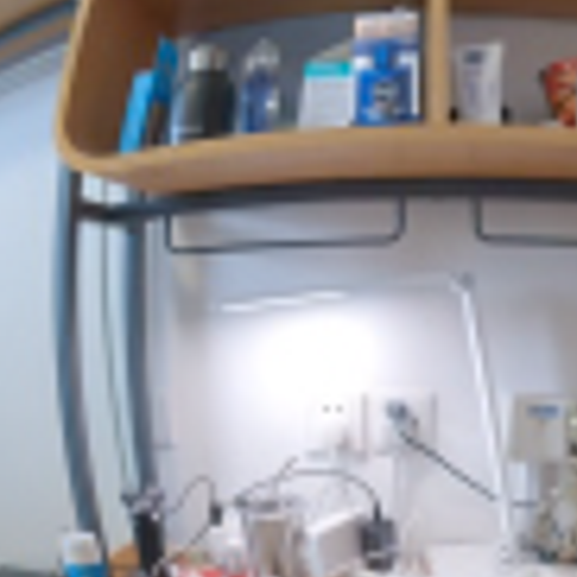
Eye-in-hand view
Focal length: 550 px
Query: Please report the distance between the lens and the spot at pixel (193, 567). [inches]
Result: 28.5 inches.
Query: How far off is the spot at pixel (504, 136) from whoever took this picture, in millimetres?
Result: I'd estimate 459 millimetres.
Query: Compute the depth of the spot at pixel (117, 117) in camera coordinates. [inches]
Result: About 25.5 inches from the camera.
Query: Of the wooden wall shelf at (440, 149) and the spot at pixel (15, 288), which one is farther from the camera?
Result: It's the spot at pixel (15, 288).
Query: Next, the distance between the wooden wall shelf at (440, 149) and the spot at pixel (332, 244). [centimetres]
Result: Just about 27.4 centimetres.
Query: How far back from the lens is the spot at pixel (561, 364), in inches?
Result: Roughly 27.1 inches from the viewpoint.
